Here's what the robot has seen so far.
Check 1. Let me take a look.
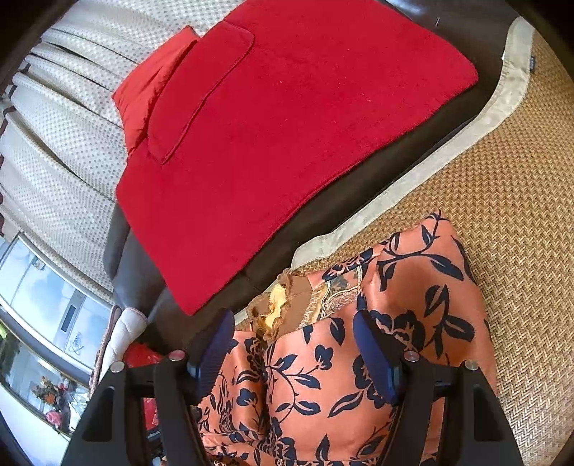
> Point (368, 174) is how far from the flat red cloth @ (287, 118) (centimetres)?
16.5
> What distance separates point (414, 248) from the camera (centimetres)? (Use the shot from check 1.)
15.9
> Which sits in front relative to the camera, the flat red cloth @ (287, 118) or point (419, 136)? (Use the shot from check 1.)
point (419, 136)
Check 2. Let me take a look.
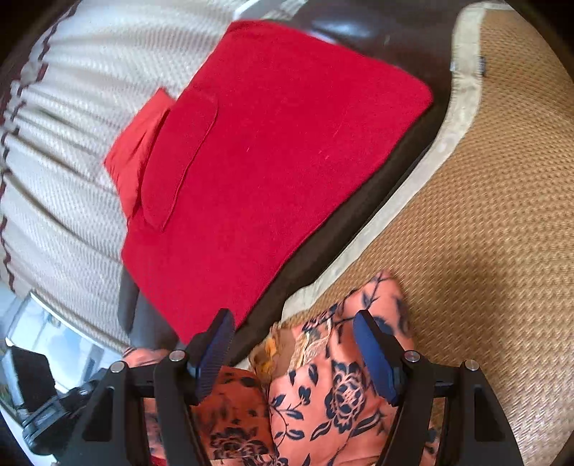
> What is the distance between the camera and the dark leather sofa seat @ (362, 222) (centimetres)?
37.1
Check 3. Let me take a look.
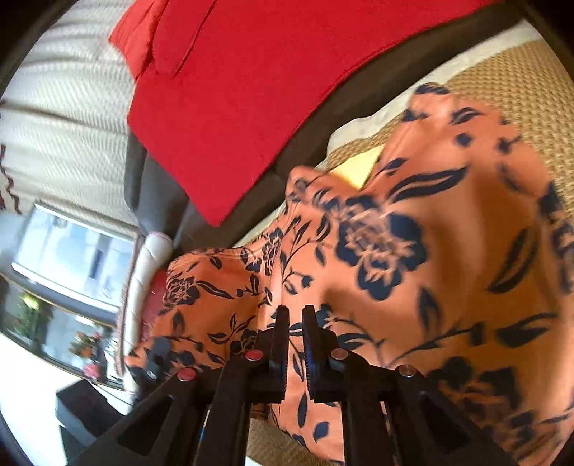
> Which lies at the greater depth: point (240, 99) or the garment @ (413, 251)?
point (240, 99)
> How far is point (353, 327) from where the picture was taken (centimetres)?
12.0
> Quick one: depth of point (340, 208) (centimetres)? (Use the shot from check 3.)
15.9
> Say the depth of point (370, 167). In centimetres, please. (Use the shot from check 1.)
32.1
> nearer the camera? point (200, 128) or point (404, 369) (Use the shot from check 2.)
point (404, 369)
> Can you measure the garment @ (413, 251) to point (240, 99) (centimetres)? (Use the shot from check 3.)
41.7
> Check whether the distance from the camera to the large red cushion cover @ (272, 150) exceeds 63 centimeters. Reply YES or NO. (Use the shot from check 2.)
NO
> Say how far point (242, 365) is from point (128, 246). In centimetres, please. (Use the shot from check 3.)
151.9
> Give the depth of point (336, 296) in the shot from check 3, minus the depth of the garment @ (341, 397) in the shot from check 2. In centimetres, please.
-5.1
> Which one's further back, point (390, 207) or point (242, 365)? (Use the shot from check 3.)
point (390, 207)
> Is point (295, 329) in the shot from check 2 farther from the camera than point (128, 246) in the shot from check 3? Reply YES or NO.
NO
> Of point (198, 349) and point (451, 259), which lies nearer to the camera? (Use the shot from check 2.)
point (198, 349)
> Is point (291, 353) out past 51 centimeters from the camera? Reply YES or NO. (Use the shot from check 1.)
NO
